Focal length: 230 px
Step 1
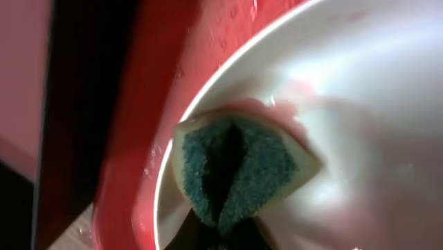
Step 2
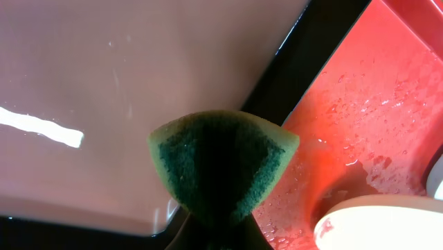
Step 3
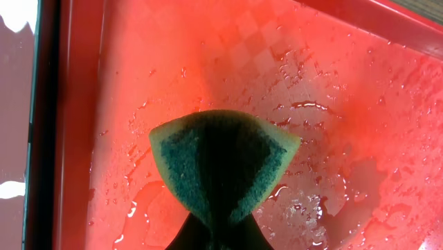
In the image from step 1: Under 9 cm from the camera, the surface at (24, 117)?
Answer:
nope
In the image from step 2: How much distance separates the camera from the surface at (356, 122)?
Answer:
20.0 cm
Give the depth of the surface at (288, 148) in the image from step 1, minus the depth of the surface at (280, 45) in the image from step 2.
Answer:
-7.2 cm
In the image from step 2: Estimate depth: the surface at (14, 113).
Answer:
12.8 cm
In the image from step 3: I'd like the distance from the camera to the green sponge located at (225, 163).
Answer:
7.7 cm
